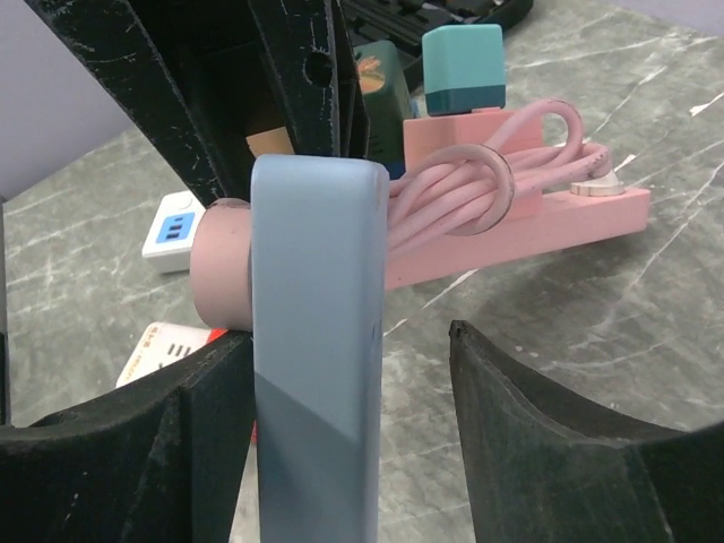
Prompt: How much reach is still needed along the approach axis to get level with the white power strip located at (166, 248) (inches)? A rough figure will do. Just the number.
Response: 9

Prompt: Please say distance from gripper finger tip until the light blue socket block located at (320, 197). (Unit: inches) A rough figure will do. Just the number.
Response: 2

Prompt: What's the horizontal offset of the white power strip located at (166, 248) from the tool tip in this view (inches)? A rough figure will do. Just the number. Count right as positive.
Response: -7

